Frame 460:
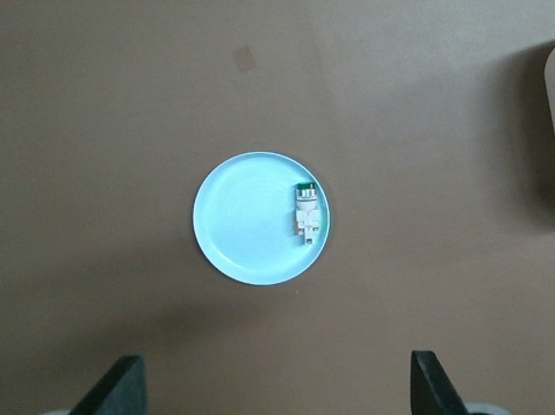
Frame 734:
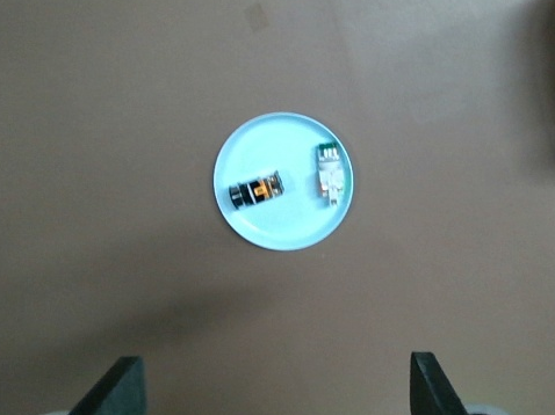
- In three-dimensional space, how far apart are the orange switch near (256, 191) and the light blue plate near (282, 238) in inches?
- 3.0 inches.
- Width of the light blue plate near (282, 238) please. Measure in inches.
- 7.4 inches.
